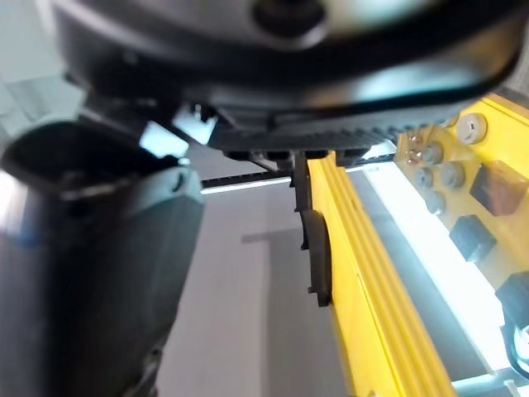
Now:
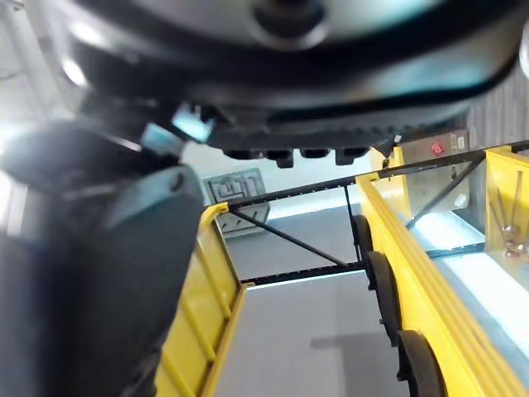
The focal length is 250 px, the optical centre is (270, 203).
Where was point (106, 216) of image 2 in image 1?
on the gripper
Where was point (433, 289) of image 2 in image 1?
[330, 169]
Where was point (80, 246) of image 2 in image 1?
on the gripper
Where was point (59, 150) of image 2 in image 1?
moved
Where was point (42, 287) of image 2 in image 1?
on the gripper
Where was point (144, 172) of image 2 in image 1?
on the gripper
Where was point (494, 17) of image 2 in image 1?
on the gripper
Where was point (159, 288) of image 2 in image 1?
on the gripper
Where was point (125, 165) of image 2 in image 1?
on the gripper
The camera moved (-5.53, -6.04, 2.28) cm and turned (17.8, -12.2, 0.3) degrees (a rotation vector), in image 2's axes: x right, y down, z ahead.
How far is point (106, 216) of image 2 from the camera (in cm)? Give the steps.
Same point in image 1: it moves with the camera, so can't triangulate
Estimated depth: about 4.9 cm
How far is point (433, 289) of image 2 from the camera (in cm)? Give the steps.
Same point in image 1: (330, 169)
Lens distortion: small
With the camera's turn undone = (330, 169) rotated by (-17.8, 12.2, -0.3) degrees = (391, 248)
Shift in x = 391 - 433 = -42 px
Pixels from centre = 391 - 270 = 121 px
Depth = (focal length * move right - pixels from centre * move ahead) / shift = (250 * (-5.53) - 121 * 2.28) / (-42) = (-1382.5 - 275.88) / (-42) = -1658.38 / (-42) = 39.5 cm
